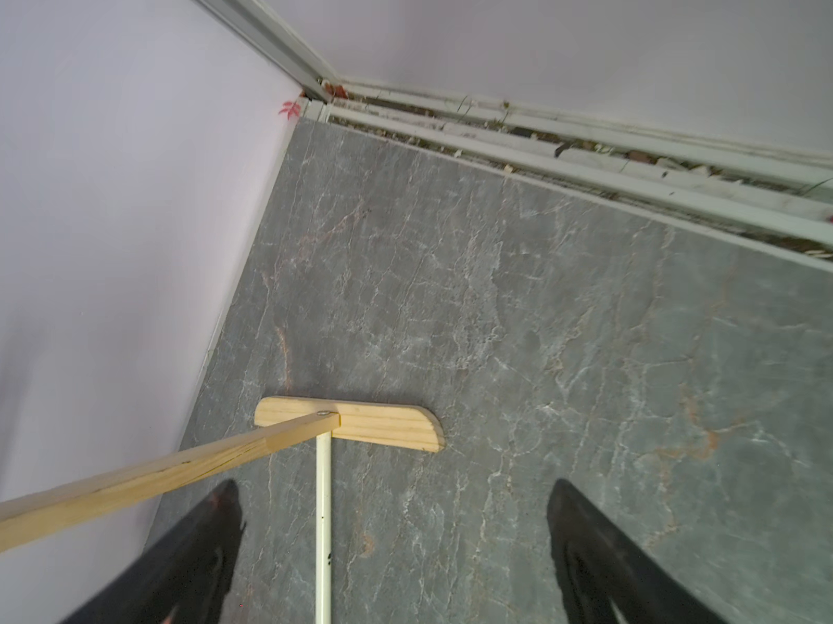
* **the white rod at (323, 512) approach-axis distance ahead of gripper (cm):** 13.6
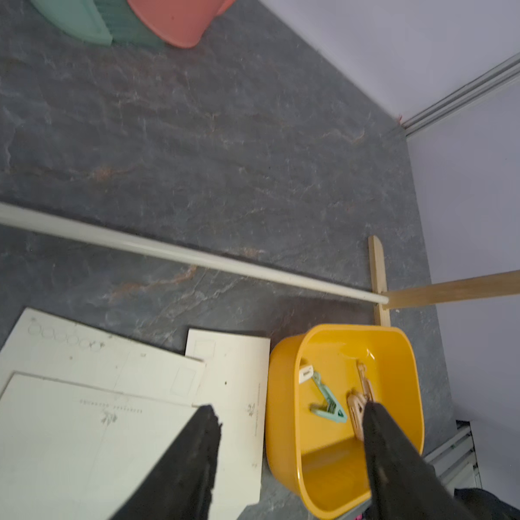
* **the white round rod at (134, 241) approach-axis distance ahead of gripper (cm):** 16.4
